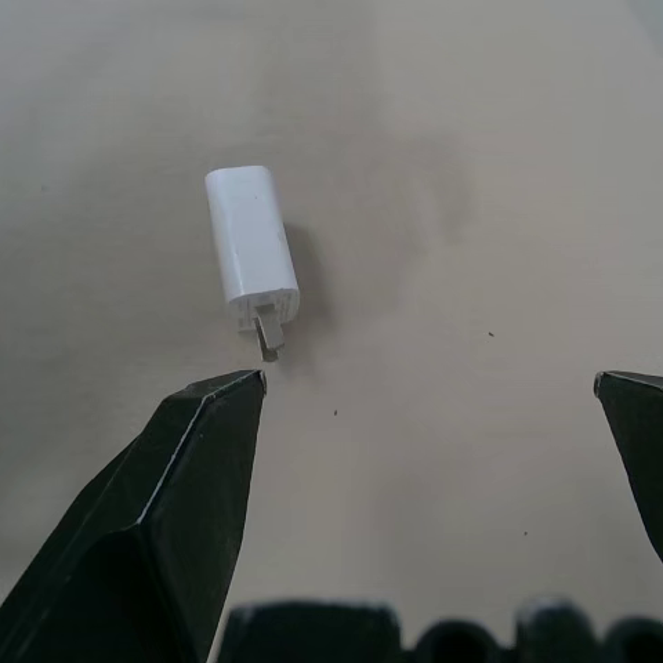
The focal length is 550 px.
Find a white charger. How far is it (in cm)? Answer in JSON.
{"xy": [261, 290], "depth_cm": 17.1}
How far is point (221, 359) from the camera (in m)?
0.187
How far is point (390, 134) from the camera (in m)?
0.241
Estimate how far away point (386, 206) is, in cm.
22.7
